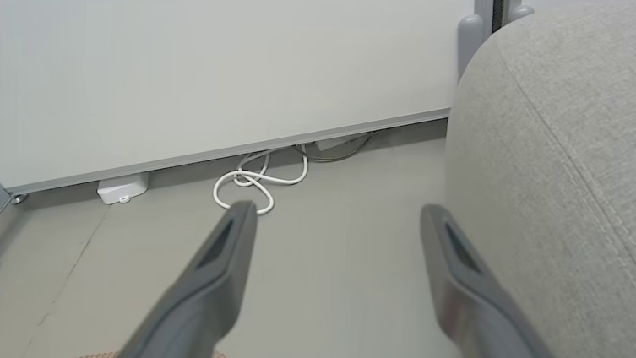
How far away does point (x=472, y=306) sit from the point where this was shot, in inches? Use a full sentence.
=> Judging by eye, point (x=472, y=306) is 2.8 inches from the camera.
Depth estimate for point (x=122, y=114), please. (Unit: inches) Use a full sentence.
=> Point (x=122, y=114) is at a depth of 29.6 inches.
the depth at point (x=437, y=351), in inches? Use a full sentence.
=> The distance from the camera to point (x=437, y=351) comes out to 19.3 inches.
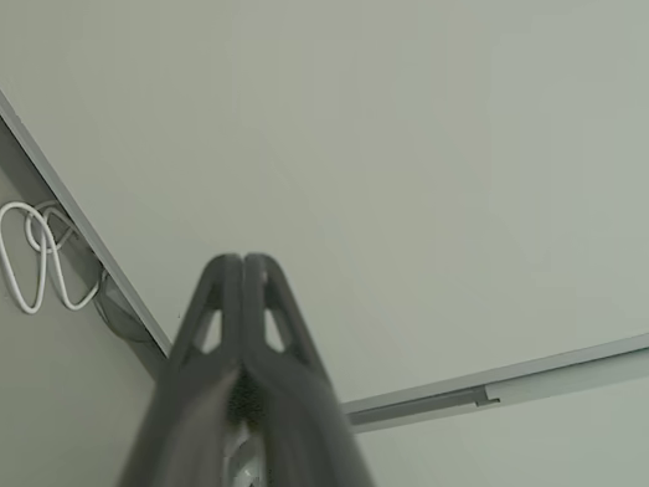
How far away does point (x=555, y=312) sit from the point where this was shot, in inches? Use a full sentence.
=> Judging by eye, point (x=555, y=312) is 33.9 inches from the camera.
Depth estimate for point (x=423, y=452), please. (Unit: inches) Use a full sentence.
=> Point (x=423, y=452) is at a depth of 40.1 inches.
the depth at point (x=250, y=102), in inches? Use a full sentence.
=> The distance from the camera to point (x=250, y=102) comes out to 27.7 inches.
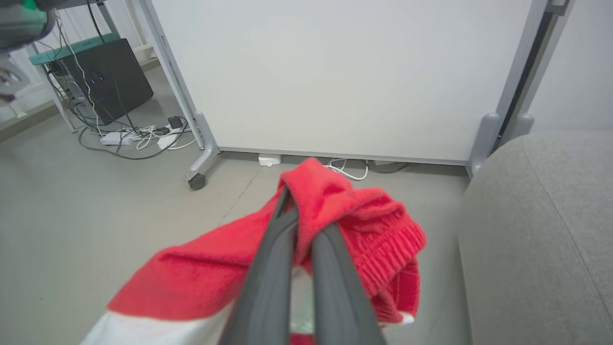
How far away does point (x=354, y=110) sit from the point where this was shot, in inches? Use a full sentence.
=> Judging by eye, point (x=354, y=110) is 27.9 inches from the camera.
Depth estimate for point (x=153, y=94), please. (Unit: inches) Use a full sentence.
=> Point (x=153, y=94) is at a depth of 80.3 inches.
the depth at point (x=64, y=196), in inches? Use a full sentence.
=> The distance from the camera to point (x=64, y=196) comes out to 38.7 inches.
